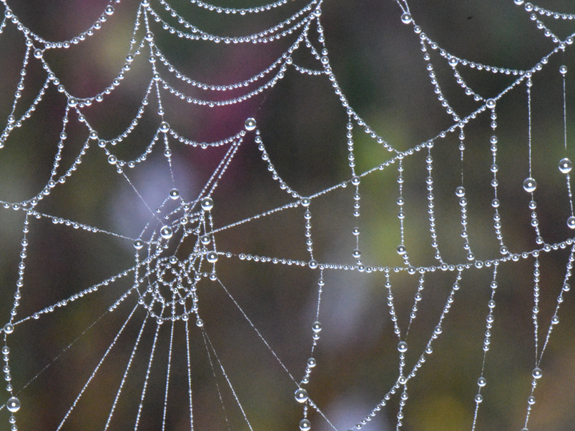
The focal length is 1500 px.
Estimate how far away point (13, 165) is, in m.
0.290
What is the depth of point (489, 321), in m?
0.298
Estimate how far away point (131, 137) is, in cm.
29.1
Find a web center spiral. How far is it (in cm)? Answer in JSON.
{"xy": [172, 267], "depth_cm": 29.2}
